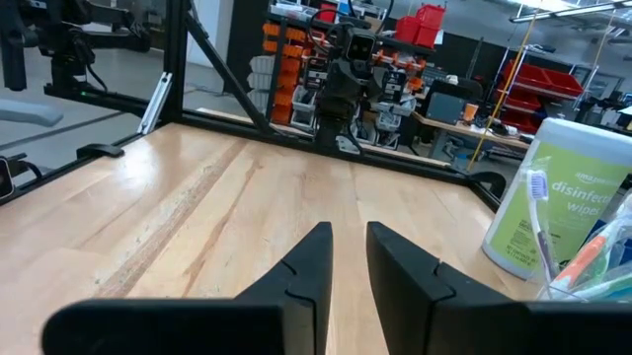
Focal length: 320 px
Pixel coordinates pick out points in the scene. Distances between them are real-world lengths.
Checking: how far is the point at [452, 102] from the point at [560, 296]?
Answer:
85.2 inches
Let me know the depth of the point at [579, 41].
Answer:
170.7 inches
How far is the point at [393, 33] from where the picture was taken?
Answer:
83.4 inches
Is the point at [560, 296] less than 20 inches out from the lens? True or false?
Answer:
True
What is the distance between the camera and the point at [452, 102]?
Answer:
87.7 inches
